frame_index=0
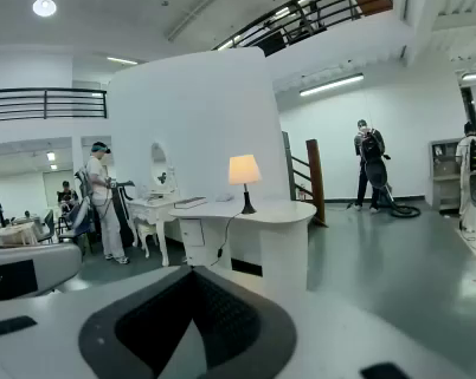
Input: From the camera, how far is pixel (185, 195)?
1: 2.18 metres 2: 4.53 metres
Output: 1
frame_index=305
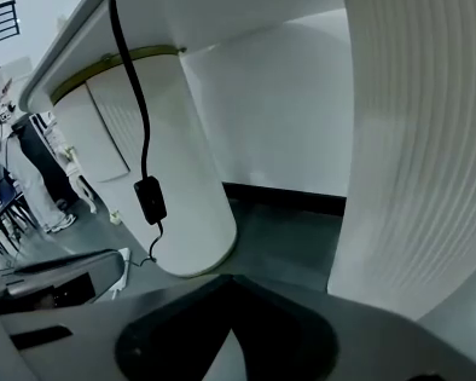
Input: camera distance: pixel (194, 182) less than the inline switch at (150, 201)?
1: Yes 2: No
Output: 2
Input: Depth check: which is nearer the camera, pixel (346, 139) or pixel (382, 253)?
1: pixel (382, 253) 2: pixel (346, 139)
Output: 1
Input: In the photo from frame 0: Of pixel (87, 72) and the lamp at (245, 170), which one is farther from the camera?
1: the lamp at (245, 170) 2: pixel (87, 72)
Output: 2
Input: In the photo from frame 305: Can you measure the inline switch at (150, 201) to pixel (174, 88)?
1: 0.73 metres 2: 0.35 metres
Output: 2
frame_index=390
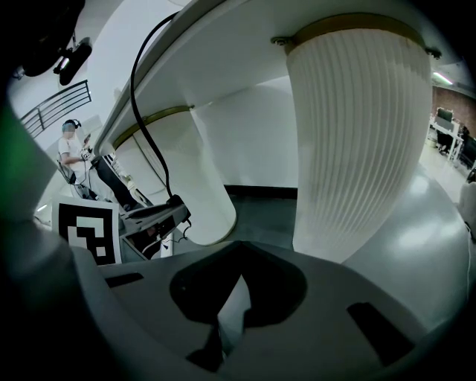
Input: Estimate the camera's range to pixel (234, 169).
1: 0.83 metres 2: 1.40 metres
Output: 1
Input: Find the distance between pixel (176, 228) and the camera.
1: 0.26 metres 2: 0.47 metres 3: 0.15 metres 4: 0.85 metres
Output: 4
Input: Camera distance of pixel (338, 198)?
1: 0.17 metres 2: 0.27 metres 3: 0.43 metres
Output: 1
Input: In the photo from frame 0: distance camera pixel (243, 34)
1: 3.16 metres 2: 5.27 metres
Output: 1
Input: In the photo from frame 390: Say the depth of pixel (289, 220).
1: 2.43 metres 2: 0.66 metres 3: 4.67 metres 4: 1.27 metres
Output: 2
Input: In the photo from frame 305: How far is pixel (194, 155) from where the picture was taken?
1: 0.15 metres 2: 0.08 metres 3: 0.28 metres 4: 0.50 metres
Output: 4
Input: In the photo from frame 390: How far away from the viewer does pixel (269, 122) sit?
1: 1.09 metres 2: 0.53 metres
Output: 2
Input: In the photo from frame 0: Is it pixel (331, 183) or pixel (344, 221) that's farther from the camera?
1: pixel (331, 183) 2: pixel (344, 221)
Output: 1
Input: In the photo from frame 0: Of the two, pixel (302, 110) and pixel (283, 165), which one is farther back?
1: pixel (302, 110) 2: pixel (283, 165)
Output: 1
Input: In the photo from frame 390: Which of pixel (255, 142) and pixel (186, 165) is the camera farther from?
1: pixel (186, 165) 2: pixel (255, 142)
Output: 2
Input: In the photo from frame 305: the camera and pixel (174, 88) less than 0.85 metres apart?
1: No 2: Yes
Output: 2
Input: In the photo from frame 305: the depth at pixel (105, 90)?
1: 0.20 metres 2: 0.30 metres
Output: 2
